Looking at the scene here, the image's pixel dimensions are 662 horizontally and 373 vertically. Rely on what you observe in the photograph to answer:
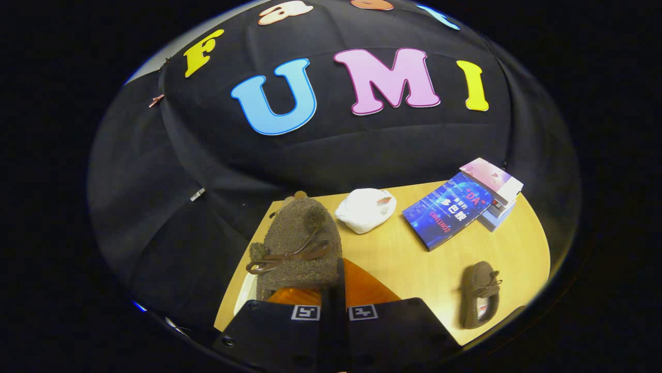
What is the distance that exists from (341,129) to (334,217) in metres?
0.383

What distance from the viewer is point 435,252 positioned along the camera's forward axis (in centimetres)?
38.8

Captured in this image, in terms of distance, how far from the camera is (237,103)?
53.1 cm

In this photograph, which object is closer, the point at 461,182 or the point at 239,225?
the point at 461,182

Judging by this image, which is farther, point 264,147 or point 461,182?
point 264,147

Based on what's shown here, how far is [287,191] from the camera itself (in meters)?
0.859

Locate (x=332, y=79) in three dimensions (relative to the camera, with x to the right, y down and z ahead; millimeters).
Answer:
(-11, -452, 464)

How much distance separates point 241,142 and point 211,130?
0.211m

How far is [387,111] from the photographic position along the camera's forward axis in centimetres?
52.9

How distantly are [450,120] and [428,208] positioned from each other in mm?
436

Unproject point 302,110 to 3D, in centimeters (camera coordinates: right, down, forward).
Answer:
(-12.3, -35.3, 55.3)

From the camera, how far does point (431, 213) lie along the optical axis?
0.446 m

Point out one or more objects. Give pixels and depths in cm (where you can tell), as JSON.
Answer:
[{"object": "fuzzy brown shoe", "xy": [300, 241]}, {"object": "blue book", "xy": [447, 210], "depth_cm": 41.8}, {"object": "white cloth", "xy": [365, 209], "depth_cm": 47.5}]

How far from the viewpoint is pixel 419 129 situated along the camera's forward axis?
561 millimetres

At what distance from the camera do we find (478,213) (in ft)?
1.150

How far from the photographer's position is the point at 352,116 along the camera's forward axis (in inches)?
21.95

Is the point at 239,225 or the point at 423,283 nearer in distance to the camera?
the point at 423,283

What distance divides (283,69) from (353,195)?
579 millimetres
